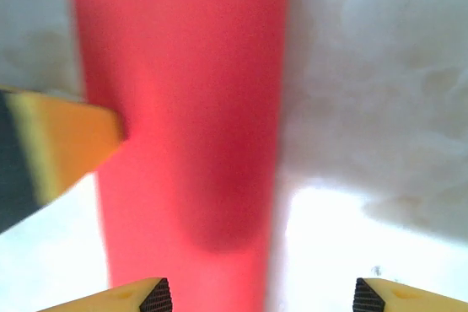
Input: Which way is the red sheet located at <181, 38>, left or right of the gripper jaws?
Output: left
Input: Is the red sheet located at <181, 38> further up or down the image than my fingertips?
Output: up
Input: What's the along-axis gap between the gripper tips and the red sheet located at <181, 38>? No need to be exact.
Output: 0.05 metres
